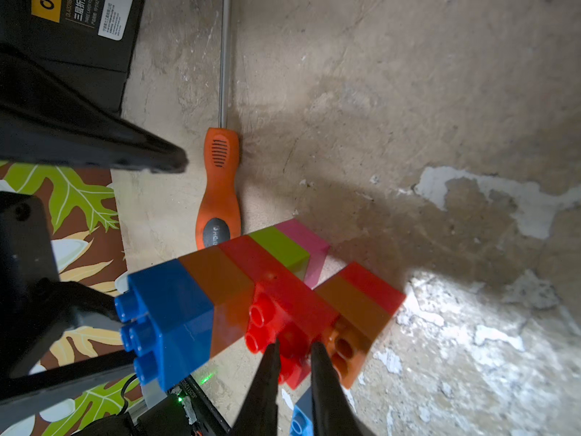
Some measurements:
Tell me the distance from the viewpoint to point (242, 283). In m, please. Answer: 0.105
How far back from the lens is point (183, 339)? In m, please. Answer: 0.088
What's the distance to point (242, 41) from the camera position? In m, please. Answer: 0.164
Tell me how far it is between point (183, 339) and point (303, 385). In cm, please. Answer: 14.0
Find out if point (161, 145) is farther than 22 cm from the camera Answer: no
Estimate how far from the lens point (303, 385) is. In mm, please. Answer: 191
